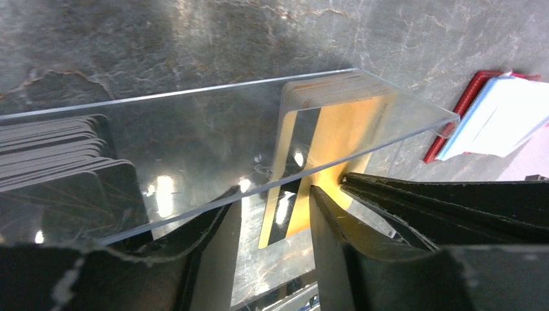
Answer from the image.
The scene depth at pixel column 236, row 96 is 12.3 cm.
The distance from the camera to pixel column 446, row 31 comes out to 19.1 cm.
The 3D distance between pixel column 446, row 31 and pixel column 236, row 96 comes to 16.1 cm.
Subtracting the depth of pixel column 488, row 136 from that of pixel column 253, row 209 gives -14.8 cm.
